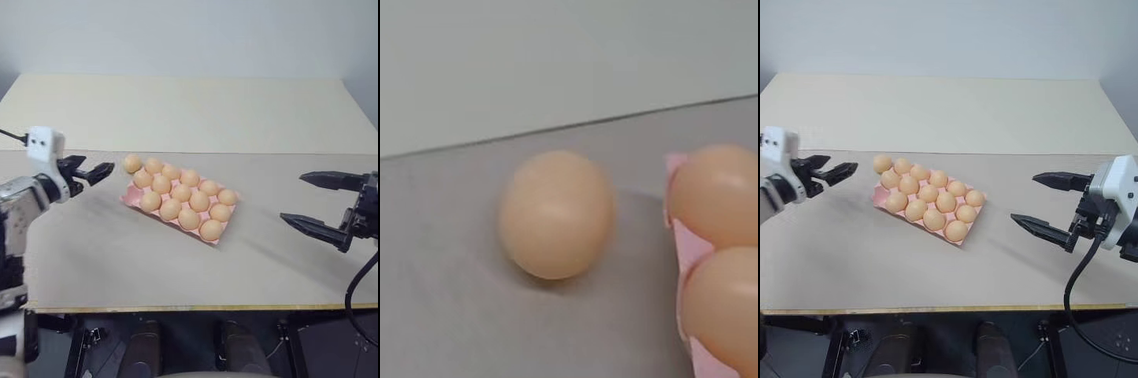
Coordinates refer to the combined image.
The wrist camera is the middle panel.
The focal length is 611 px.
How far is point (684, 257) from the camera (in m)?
0.19
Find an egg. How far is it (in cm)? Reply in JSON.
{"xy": [555, 215], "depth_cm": 20.1}
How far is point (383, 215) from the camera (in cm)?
22.8
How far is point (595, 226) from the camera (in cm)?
20.1
